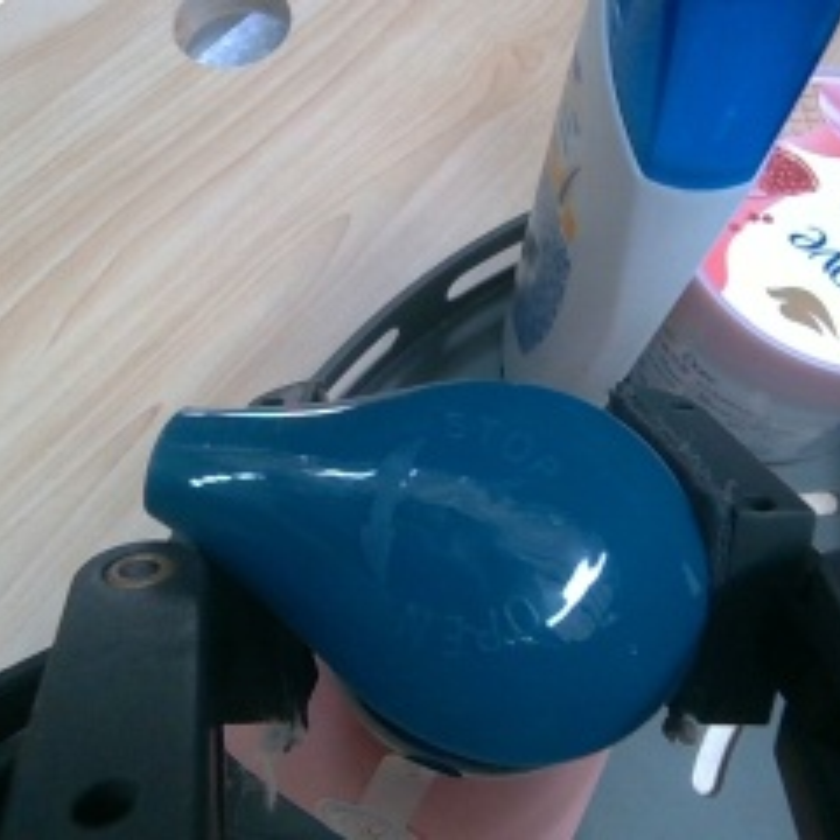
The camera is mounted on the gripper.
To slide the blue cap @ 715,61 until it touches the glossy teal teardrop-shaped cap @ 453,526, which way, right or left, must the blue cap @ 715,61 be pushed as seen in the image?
Left
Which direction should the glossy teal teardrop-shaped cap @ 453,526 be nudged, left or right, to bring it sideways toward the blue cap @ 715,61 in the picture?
Right
